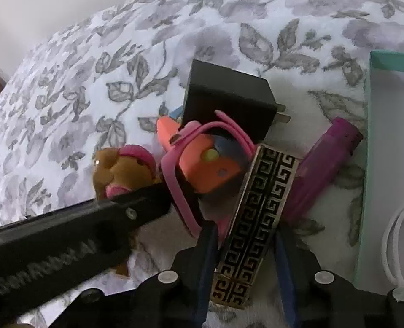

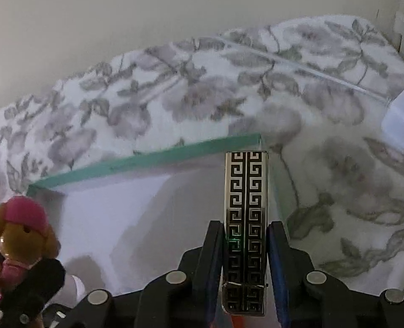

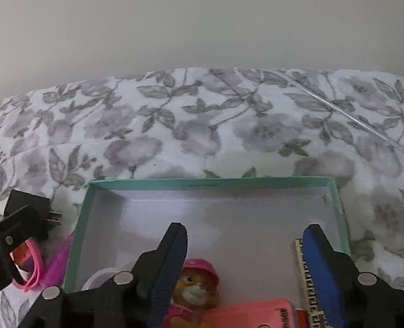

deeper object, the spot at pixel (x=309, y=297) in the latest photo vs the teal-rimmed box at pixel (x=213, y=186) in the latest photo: teal-rimmed box at pixel (x=213, y=186) in the latest photo
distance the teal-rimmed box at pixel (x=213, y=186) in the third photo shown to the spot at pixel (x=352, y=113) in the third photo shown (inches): 8.2
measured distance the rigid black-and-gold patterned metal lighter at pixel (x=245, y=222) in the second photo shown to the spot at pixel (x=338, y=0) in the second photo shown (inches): 14.3
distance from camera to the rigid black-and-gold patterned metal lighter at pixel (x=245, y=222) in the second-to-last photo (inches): 4.5
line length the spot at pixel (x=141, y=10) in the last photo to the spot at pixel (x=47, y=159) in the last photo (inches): 9.8
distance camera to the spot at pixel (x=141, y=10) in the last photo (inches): 13.2
